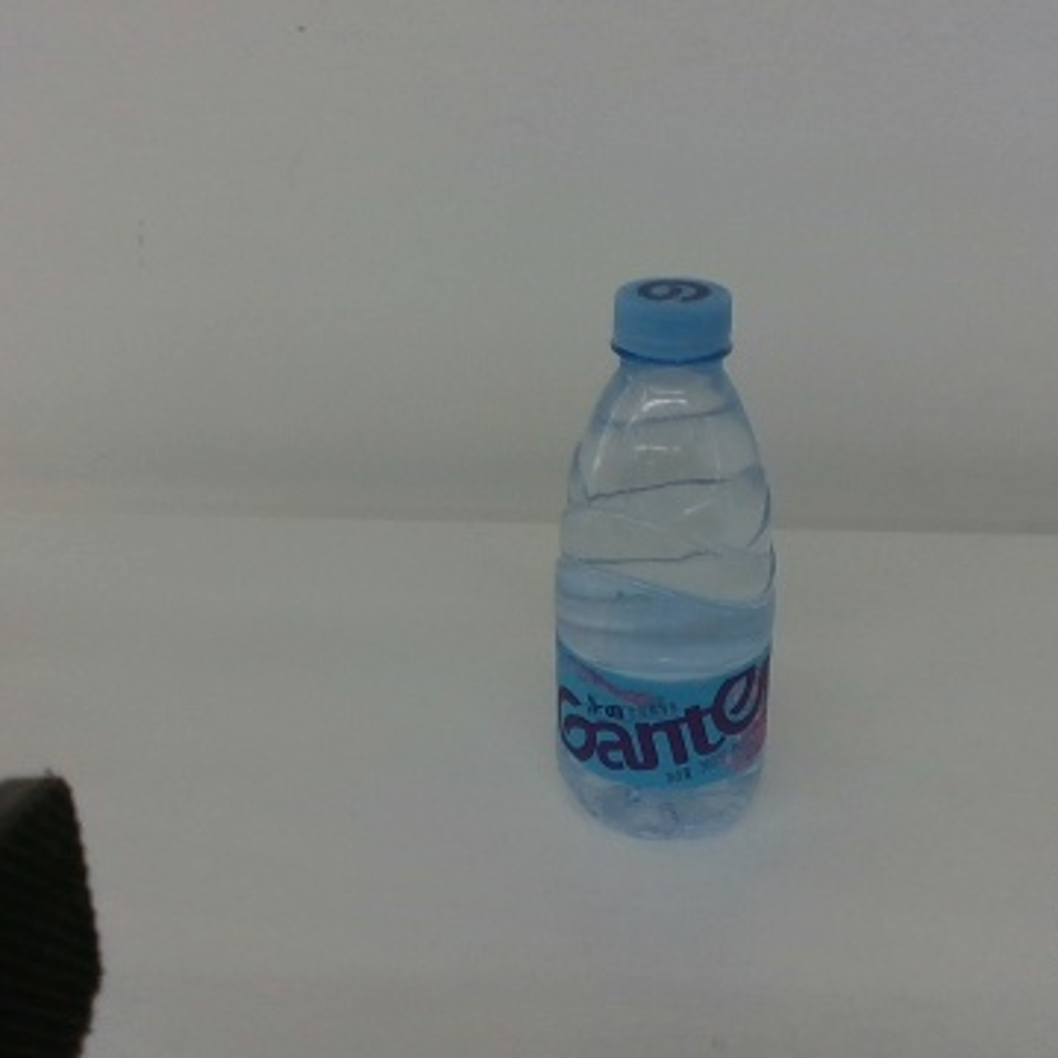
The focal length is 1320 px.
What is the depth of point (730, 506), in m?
0.35
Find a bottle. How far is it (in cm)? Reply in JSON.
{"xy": [668, 559], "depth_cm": 34.8}
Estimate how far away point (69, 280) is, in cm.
63.0
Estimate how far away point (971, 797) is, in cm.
42.0
